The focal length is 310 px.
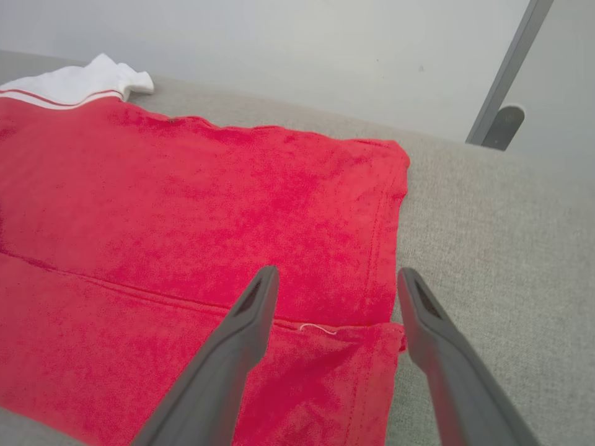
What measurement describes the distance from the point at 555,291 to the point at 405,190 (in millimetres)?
120

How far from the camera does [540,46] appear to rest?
32.7cm

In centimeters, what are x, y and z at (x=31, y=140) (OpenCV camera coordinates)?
(-24.2, -7.5, 29.7)

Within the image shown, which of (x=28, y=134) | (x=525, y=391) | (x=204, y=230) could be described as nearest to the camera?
(x=525, y=391)

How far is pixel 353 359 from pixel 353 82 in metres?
0.410

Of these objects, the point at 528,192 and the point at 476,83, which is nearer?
the point at 528,192

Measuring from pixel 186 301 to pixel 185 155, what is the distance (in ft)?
0.435

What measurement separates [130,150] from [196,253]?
0.131 m

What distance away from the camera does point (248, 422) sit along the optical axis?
149 mm

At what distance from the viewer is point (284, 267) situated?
195mm

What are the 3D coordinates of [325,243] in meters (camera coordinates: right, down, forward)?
(0.019, 0.014, 0.202)

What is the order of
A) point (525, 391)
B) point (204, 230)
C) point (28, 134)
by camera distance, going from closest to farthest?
point (525, 391)
point (204, 230)
point (28, 134)

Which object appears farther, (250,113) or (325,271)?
(250,113)

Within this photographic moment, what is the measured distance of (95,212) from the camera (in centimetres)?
23.7

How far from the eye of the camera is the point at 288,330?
0.168 m

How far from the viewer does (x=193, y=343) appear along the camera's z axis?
0.176m

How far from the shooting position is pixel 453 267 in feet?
0.637

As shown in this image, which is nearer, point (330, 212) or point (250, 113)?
point (330, 212)

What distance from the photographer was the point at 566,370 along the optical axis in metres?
0.153

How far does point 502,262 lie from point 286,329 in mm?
152

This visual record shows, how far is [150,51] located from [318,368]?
55.1cm

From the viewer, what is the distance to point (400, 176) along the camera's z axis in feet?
0.742

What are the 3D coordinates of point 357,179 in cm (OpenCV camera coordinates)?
(4.7, -3.3, 23.0)
